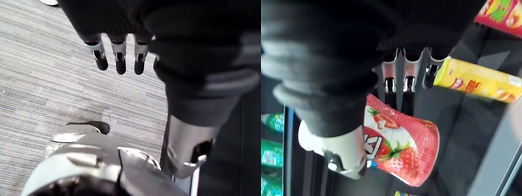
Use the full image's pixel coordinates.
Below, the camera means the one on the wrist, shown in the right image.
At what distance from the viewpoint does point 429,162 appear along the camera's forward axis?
99 millimetres

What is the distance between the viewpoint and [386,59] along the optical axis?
0.132m

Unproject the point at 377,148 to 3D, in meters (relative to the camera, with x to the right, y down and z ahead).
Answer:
(-0.009, 0.036, 0.098)

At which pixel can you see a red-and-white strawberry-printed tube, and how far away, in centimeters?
[412,151], 9.9 centimeters

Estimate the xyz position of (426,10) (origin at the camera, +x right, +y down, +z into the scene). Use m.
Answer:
(0.017, -0.041, 0.054)

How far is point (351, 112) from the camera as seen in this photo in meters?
0.060

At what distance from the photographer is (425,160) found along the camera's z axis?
0.326 ft

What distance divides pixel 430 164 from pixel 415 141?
0.072 feet

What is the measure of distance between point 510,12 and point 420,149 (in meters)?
0.346

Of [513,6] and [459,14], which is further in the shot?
[513,6]

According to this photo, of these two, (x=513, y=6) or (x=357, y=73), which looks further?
(x=513, y=6)

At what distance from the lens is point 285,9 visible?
0.035 meters

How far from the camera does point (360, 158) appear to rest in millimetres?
78

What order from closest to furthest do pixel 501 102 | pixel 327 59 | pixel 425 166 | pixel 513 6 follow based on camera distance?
pixel 327 59, pixel 425 166, pixel 513 6, pixel 501 102

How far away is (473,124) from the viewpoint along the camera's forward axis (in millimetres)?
383

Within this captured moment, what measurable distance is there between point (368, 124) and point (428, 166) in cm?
5.8

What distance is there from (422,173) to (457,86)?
0.232 meters

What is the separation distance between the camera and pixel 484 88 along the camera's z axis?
0.267 metres
